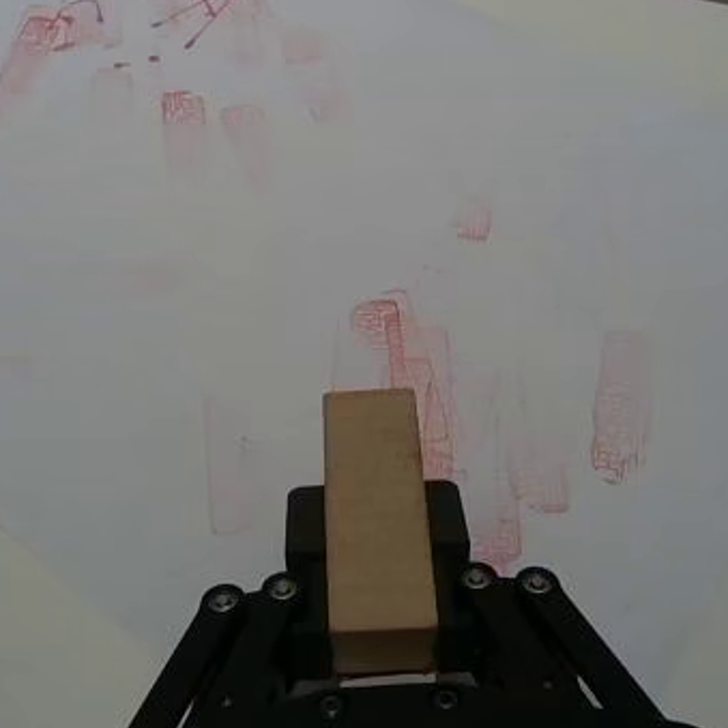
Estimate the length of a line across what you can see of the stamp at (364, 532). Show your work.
Actual size ≈ 1.8 cm
Opposite edges: (325, 534), (430, 529)
Apparent size = √((430 - 325)² + (534 - 529)²) = 105 px
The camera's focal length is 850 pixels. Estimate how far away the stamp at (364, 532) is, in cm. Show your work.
Depth = focal length · actual size / apparent size = 850 · 1.8 / 105 = 14.6 cm
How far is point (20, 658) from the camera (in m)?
0.171
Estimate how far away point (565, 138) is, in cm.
23.6
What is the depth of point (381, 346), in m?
0.204
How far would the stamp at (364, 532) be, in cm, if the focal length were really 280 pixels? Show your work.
Depth = focal length · actual size / apparent size = 280 · 1.8 / 105 = 4.8 cm
